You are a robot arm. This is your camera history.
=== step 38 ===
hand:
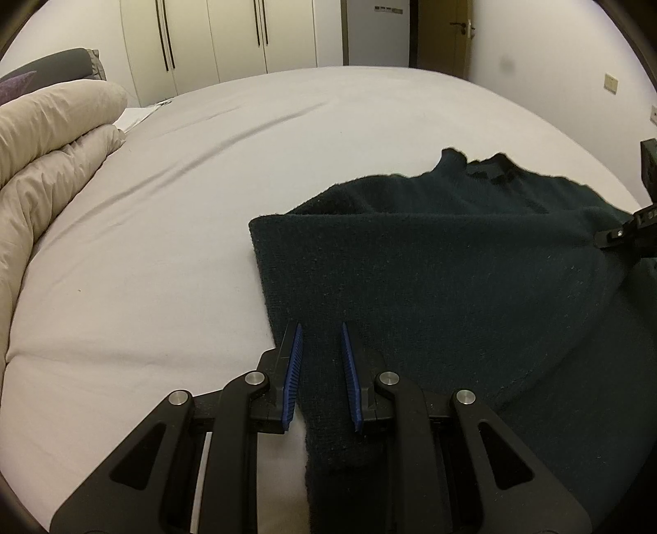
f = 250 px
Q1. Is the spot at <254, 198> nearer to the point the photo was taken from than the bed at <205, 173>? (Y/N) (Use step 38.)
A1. Y.

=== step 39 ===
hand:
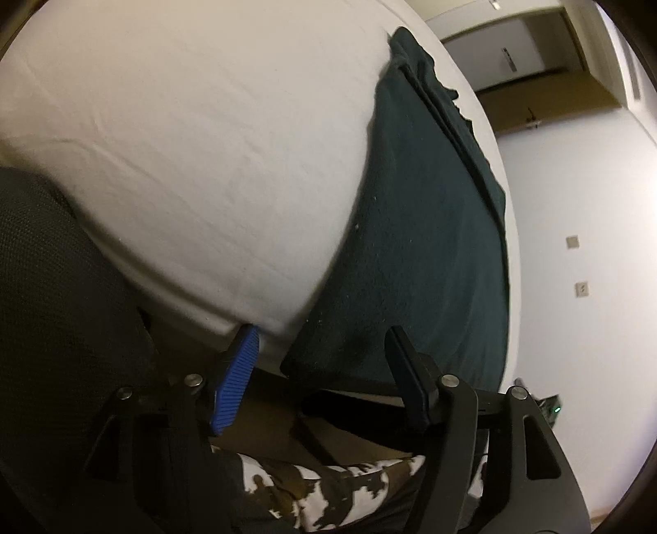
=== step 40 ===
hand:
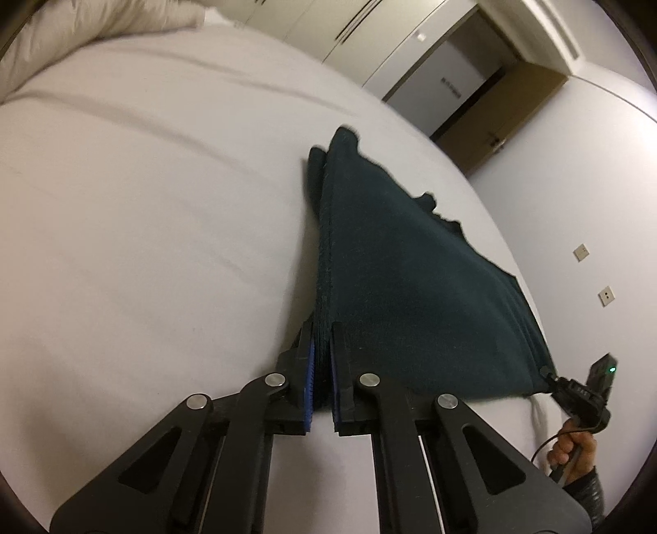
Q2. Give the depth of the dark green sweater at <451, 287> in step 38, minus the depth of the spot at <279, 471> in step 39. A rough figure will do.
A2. -24 millimetres.

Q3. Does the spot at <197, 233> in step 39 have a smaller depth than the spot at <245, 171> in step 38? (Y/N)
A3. Y.

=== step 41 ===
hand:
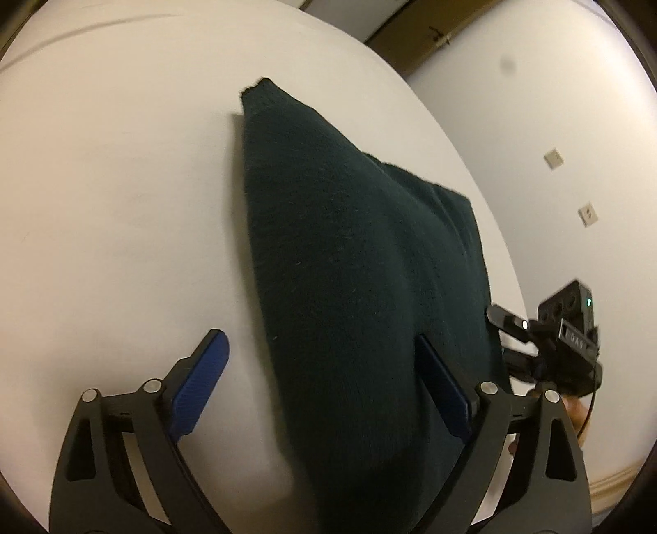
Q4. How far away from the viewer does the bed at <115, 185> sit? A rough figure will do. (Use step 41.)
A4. ~81 millimetres.

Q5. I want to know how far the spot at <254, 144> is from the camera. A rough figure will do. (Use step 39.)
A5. ~95 millimetres.

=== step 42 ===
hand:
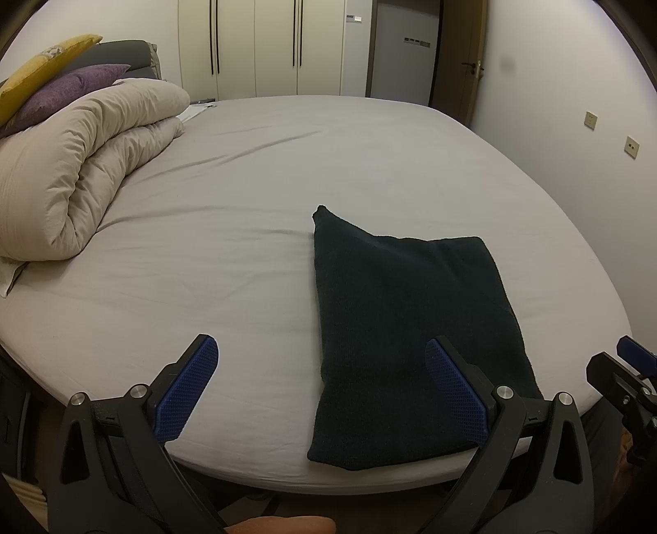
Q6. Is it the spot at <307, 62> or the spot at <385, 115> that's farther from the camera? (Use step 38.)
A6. The spot at <307, 62>.

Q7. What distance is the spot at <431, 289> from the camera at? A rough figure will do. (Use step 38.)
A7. ~142 millimetres.

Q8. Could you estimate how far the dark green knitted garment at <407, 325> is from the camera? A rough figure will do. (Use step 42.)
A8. ~221 millimetres.

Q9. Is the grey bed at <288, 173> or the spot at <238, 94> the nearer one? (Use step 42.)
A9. The grey bed at <288, 173>.

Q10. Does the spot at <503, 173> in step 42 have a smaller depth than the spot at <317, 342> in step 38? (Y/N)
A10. N.

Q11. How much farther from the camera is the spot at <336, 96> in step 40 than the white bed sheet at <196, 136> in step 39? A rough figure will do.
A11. 408 millimetres.

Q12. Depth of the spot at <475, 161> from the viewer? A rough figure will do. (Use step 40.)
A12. ~1861 millimetres.

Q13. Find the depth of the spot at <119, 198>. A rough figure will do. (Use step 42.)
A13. ~418 millimetres.

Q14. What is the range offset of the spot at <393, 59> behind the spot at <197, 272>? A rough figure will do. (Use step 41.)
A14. ~1475 millimetres.

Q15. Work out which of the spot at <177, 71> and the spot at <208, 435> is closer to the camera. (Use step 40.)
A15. The spot at <208, 435>.

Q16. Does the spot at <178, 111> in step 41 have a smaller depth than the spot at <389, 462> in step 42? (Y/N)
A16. Y.

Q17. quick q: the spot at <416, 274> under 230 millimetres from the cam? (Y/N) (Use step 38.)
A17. Y.

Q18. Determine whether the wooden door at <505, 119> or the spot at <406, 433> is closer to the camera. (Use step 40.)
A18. The spot at <406, 433>.

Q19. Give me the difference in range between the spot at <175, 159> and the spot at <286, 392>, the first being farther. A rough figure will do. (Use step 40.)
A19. ~59 millimetres.

